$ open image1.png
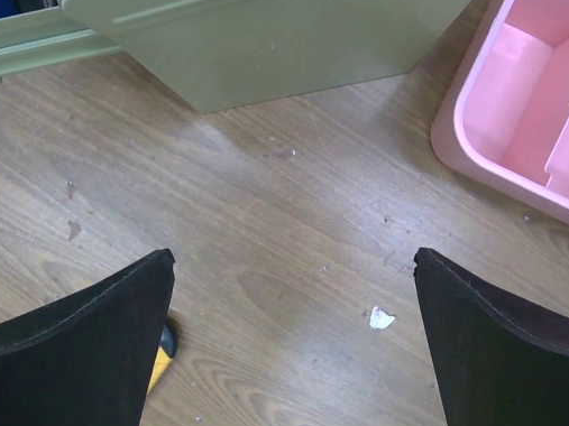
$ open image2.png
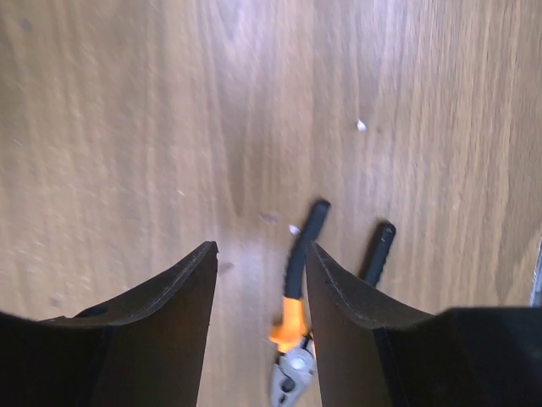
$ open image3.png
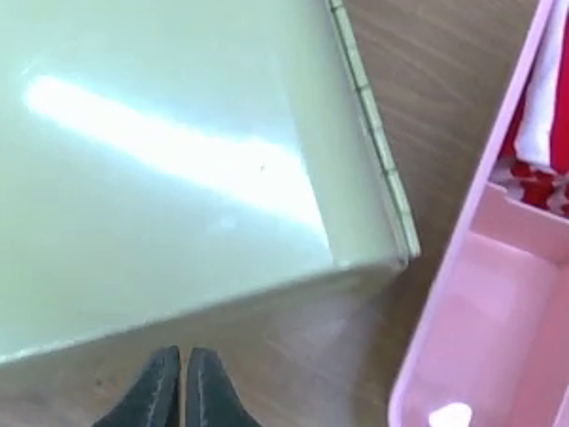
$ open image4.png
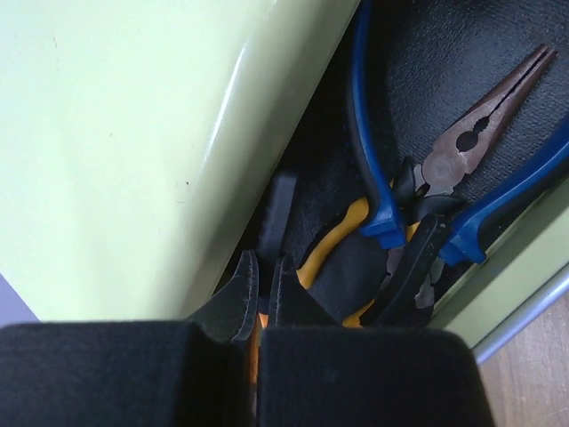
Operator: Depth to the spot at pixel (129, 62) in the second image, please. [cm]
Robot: Around 18.3 cm
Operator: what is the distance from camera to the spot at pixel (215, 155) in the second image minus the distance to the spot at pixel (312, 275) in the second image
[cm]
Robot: Around 7.5 cm
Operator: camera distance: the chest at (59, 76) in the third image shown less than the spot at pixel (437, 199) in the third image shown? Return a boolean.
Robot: True
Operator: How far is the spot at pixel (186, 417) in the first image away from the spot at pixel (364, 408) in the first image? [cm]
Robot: Around 12.6 cm
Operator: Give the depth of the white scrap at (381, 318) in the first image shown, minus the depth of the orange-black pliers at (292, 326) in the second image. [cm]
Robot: 11.1 cm
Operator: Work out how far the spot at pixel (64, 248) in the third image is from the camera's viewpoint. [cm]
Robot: Around 18.2 cm
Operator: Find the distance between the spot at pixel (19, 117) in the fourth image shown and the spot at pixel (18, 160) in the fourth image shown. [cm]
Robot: Around 2.1 cm
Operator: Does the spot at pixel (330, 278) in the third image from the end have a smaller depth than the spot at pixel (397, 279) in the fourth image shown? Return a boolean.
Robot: True
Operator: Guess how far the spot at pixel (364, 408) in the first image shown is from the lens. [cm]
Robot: Around 31.1 cm
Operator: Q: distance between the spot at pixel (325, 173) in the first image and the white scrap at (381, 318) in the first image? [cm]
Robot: Around 11.0 cm
